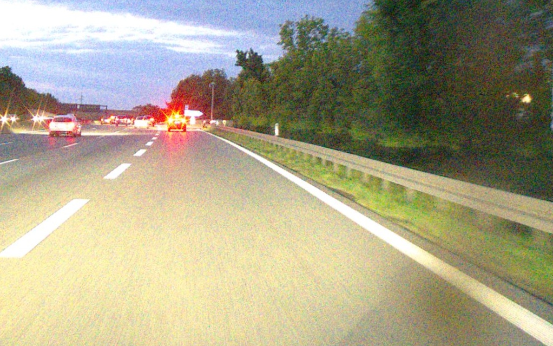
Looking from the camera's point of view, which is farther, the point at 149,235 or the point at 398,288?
the point at 149,235

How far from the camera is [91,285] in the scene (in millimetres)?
7976

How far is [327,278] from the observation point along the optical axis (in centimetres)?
853

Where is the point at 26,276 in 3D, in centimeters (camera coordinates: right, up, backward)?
(-240, -95, -832)

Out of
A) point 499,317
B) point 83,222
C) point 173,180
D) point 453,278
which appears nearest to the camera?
point 499,317

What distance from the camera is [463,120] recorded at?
28045mm

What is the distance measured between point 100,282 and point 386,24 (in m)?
20.1

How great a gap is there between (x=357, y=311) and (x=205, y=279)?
1.77m

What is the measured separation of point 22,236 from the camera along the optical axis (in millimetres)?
11012

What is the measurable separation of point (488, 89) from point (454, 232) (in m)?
16.1

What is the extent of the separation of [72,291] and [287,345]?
2.47 metres

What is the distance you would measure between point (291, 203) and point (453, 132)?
36.0 ft

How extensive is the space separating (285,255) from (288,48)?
55950 mm

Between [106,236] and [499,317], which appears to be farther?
[106,236]

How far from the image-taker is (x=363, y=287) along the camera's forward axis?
8162 millimetres

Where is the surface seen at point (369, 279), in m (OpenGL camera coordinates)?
(0.89, -0.97, -8.56)

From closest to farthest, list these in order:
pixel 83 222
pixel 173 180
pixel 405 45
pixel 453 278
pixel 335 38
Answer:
pixel 453 278 < pixel 83 222 < pixel 173 180 < pixel 405 45 < pixel 335 38

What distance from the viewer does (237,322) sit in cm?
677

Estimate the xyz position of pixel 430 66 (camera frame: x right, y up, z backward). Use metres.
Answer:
(4.35, 2.87, -24.85)

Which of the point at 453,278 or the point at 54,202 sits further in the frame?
the point at 54,202

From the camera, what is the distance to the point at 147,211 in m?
14.1

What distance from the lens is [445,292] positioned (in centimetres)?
800

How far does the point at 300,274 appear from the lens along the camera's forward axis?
28.8ft
